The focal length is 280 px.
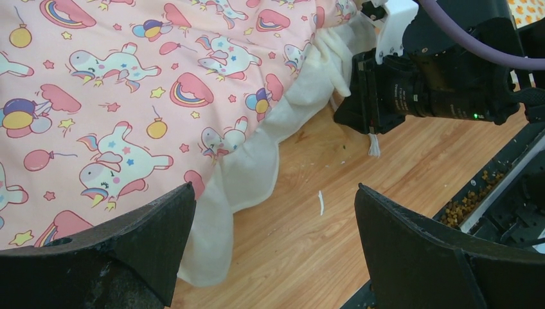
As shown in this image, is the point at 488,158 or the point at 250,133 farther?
the point at 488,158

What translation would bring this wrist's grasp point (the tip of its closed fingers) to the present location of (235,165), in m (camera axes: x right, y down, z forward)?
(-0.035, -0.011, 0.089)

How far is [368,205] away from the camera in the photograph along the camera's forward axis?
127mm

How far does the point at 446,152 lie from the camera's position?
17.53 inches

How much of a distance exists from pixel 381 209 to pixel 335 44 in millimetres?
253

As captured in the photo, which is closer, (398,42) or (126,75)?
(126,75)

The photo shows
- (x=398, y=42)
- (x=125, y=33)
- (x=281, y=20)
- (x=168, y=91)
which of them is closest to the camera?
(x=168, y=91)

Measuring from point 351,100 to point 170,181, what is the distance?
0.26 metres

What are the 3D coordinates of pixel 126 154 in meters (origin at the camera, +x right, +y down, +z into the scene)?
(-0.102, -0.002, 0.187)

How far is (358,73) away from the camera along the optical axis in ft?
1.06

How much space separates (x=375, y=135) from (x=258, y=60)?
0.24 metres

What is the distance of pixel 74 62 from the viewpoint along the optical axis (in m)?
0.21

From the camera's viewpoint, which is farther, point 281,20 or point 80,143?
point 281,20

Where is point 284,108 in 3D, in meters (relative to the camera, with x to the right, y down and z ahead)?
(0.007, -0.047, 0.271)

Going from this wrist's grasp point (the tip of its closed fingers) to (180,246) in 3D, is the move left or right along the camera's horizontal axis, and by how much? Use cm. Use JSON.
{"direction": "left", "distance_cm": 4.3}

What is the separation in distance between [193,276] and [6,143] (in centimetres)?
15.8

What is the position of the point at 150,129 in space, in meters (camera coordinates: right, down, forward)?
(-0.091, -0.019, 0.197)

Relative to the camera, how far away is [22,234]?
0.17 m

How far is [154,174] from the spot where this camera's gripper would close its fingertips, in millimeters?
90

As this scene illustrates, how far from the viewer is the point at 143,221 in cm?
9.2

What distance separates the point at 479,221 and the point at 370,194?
0.39m

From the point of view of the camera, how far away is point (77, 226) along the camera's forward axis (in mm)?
172

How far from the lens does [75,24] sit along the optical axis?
0.22m

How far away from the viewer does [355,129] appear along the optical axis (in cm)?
38.8

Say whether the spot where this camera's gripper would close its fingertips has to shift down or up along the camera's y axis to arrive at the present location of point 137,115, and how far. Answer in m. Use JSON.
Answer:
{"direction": "up", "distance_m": 0.048}

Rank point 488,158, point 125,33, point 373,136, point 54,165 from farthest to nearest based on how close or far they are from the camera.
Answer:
1. point 488,158
2. point 373,136
3. point 125,33
4. point 54,165

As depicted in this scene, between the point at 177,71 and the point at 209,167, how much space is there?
0.09 m
